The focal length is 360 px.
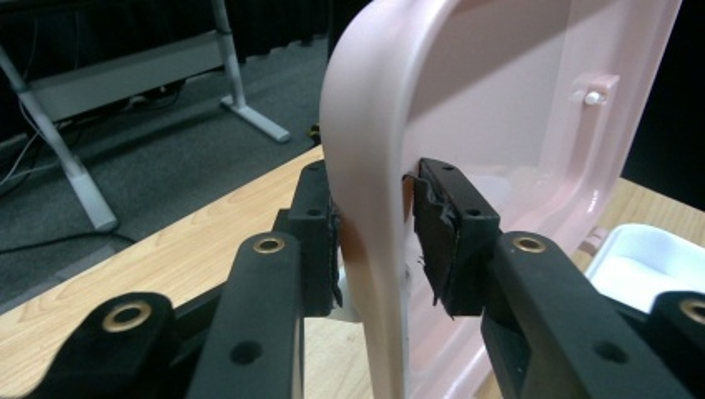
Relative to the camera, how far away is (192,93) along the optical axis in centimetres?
196.4

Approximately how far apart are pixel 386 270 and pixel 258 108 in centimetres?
189.5

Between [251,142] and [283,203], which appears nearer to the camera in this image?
[283,203]

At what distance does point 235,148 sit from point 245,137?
9.3cm

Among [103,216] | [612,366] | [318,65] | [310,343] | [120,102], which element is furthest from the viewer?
[318,65]

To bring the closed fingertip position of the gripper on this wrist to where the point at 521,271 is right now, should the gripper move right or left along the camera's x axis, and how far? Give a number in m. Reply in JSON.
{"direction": "right", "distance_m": 0.024}

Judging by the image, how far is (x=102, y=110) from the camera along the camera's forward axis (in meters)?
1.740

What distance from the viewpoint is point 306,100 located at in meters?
1.921

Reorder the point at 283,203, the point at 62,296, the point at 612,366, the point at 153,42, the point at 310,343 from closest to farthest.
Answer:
the point at 612,366 < the point at 310,343 < the point at 62,296 < the point at 283,203 < the point at 153,42

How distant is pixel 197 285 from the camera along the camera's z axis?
1.125 ft

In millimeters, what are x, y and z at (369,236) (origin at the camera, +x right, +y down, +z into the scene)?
(4, 9, 84)

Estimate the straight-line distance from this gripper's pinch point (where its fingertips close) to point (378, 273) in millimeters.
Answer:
30

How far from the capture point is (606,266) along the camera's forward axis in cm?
36.3

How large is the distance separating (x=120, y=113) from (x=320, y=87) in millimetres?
1032

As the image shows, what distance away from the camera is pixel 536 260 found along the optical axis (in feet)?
0.214

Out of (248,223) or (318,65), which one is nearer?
(248,223)

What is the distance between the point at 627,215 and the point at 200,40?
5.336 ft

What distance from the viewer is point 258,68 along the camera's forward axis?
219.2 centimetres

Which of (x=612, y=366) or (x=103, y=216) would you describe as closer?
(x=612, y=366)

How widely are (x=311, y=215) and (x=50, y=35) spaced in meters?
1.776

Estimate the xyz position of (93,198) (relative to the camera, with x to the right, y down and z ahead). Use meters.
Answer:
(-0.950, -0.004, 1.314)

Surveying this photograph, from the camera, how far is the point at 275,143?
163.8cm

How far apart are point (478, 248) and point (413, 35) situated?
4.4 centimetres

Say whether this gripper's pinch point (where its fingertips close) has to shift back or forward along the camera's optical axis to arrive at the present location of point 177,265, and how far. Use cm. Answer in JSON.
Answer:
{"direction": "forward", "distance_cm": 25.3}

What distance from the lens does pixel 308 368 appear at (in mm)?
287

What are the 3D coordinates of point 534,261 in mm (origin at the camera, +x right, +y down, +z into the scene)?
(33, 11, 64)

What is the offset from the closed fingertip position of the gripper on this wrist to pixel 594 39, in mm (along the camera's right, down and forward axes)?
(121, -79, 79)
